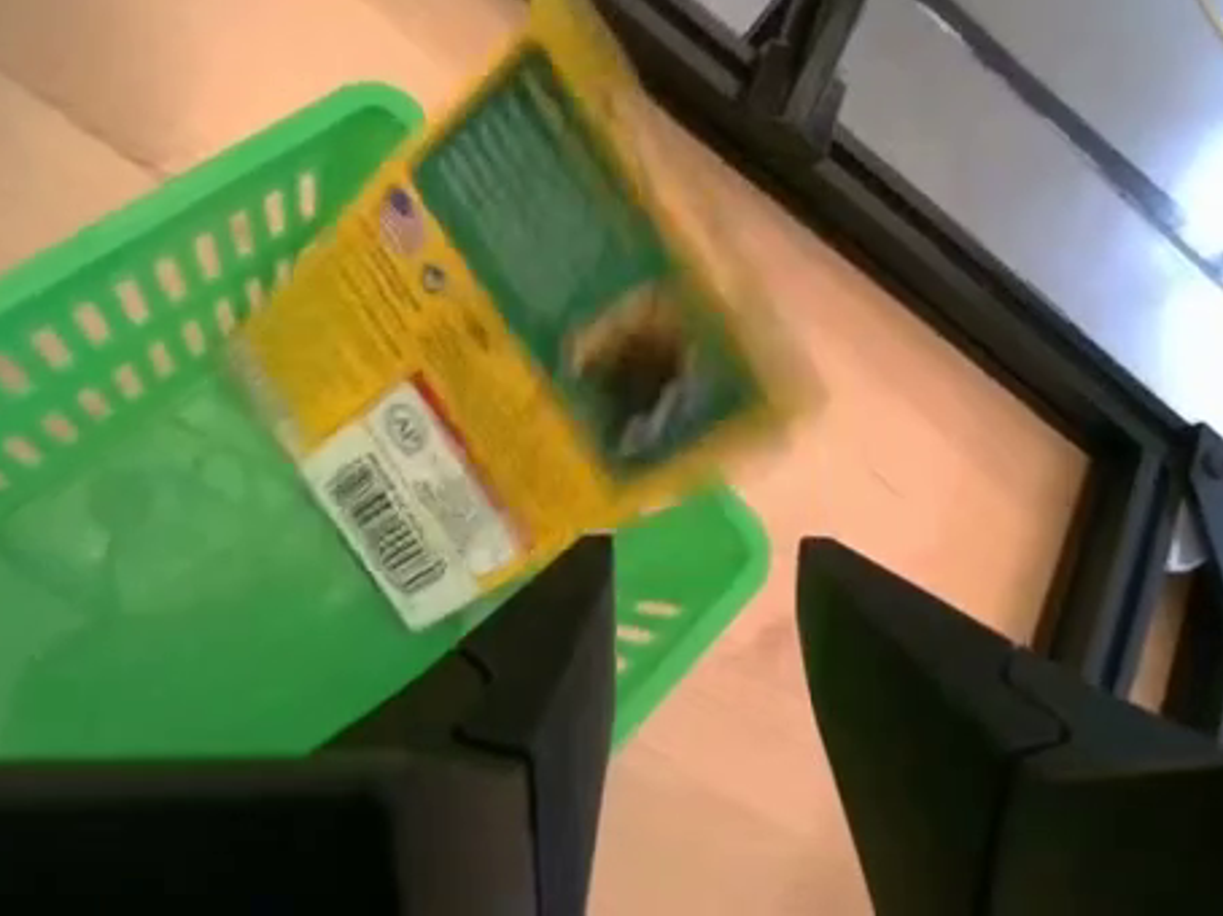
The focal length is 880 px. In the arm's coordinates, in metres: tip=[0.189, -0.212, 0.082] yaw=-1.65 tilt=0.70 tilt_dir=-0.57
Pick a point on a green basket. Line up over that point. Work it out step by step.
Green basket: pixel (79, 591)
Spot straight below the gripper: (520, 605)
Error right in the picture ~ -0.087 m
Error up in the picture ~ 0.000 m
Picture right, in the arm's axes = (cos(yaw), sin(yaw)) = (cos(-1.65), sin(-1.65)) = (-0.079, -0.997)
Picture up, in the arm's axes = (-sin(yaw), cos(yaw)) = (0.997, -0.079)
Move = error right * picture right + error up * picture up = -0.087 * (-0.079, -0.997) + 0.000 * (0.997, -0.079) = (0.007, 0.087) m
New position = tip + move = (0.189, -0.212) + (0.007, 0.087) = (0.196, -0.125) m
Distance to move = sqrt(0.007**2 + 0.087**2) = 0.087 m
Already lined up (within 0.02 m)? 0.087 >= 0.02, so no
